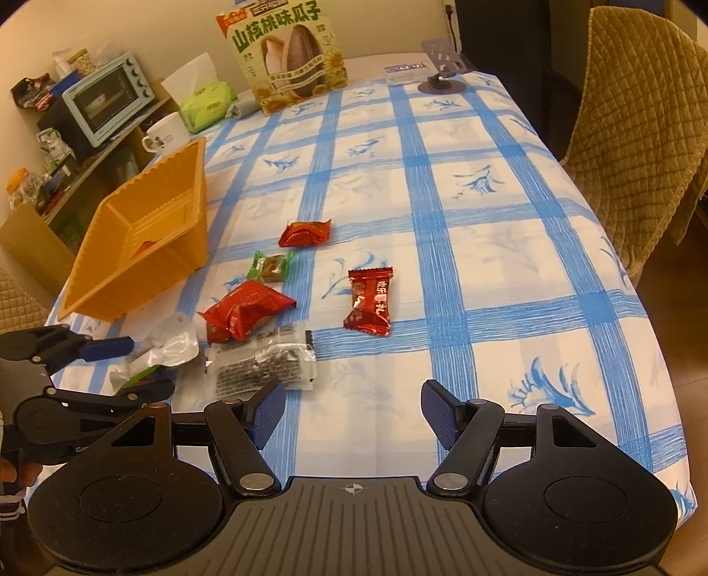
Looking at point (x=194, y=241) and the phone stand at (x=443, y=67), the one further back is the phone stand at (x=443, y=67).
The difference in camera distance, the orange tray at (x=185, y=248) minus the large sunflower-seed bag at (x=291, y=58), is -196 mm.
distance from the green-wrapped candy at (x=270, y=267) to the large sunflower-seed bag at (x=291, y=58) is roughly 480 mm
